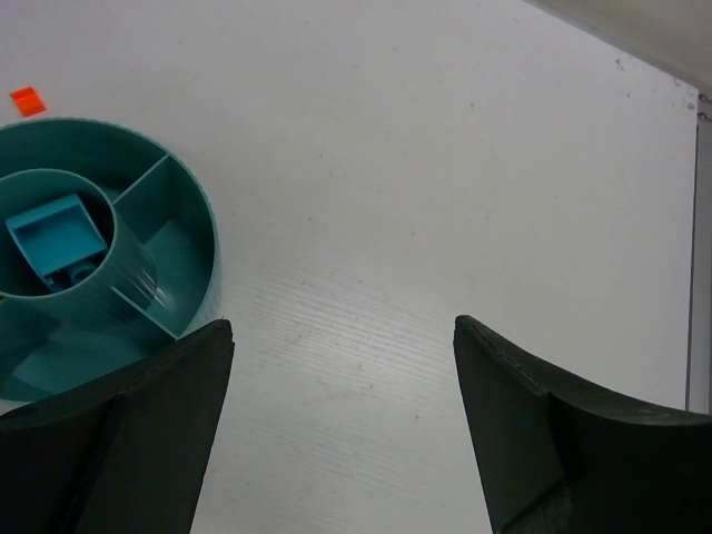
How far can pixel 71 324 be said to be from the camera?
0.819ft

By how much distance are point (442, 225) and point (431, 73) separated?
0.16m

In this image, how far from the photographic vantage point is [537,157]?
428mm

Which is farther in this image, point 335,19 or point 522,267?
point 335,19

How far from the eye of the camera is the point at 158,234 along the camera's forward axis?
296mm

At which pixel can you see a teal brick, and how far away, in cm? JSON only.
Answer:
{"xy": [61, 239], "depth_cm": 20.5}

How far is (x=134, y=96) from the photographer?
347 millimetres

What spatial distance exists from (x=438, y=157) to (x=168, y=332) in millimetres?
281

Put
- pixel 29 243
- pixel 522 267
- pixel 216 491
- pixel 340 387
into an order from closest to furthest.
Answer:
1. pixel 29 243
2. pixel 216 491
3. pixel 340 387
4. pixel 522 267

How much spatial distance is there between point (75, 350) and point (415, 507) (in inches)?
9.76

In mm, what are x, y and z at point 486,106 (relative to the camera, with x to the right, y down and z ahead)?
(126, -161, 431)

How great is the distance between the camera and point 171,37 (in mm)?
370

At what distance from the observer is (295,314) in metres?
0.33

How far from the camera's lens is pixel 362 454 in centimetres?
31.1

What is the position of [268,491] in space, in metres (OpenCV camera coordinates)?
(-0.060, 0.147, 0.290)

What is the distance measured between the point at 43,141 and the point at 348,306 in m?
0.22

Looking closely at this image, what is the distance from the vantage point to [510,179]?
412 mm

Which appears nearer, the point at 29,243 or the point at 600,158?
the point at 29,243
